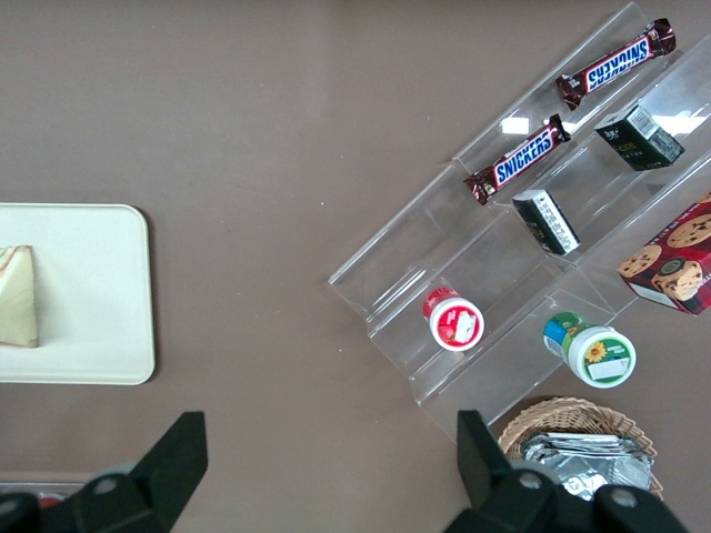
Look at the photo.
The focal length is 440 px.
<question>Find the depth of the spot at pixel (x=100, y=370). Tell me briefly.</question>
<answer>Roughly 637 millimeters.</answer>
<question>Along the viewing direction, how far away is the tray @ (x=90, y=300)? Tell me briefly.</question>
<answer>625 millimeters or so.</answer>
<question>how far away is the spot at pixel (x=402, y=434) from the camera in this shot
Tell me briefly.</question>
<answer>The camera is 641 millimeters from the spot at pixel (x=402, y=434).</answer>
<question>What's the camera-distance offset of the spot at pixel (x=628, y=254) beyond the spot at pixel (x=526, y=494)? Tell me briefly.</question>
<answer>Approximately 421 millimeters.</answer>
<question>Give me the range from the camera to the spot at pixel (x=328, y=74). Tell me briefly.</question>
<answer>The depth is 571 millimeters.</answer>
